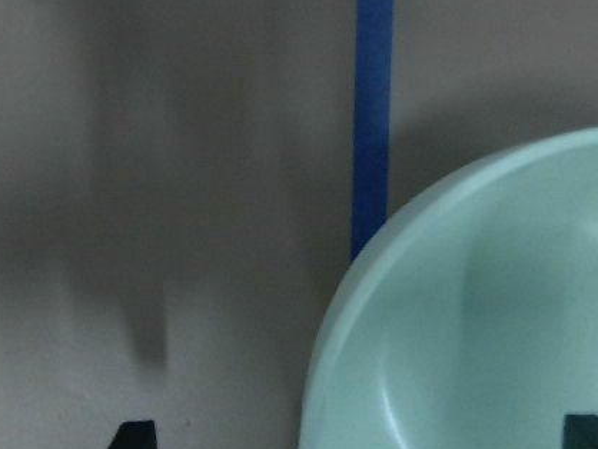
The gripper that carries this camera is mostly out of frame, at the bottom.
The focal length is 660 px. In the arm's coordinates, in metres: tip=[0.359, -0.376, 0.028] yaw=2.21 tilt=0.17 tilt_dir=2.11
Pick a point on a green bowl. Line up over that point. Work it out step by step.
Green bowl: pixel (575, 273)
Going straight down, the gripper lands at: (349, 419)
Gap right in the image ≈ 0.069 m
Gap up in the image ≈ 0.029 m
Image right, in the arm's axes = (cos(yaw), sin(yaw)) = (cos(2.21), sin(2.21)) = (-0.597, 0.803)
Image up, in the arm's axes = (-sin(yaw), cos(yaw)) = (-0.803, -0.597)
Move = gap right · image right + gap up · image up = 0.069 · (-0.597, 0.803) + 0.029 · (-0.803, -0.597) = (-0.064, 0.038) m
New position = tip + move = (0.359, -0.376) + (-0.064, 0.038) = (0.295, -0.338) m
Length of the move = √((-0.064)² + 0.038²) = 0.074 m
Lined up to begin with (within 0.02 m)? 0.074 ≥ 0.02, so no
